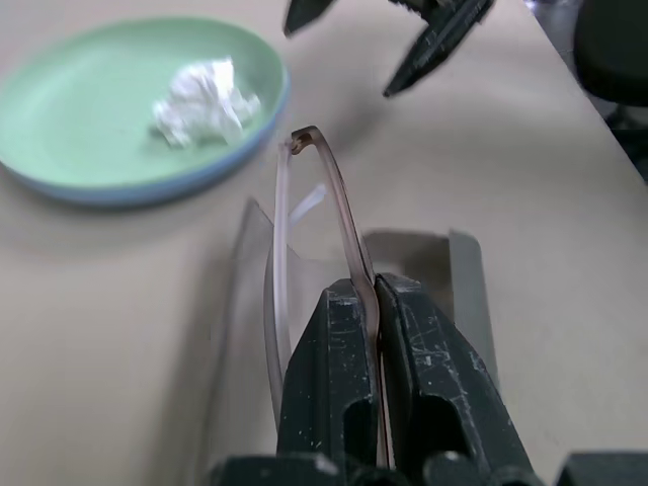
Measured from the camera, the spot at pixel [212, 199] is 8.7 inches away.
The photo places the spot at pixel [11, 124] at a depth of 9.7 inches.
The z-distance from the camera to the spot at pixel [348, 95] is 11.0 inches.
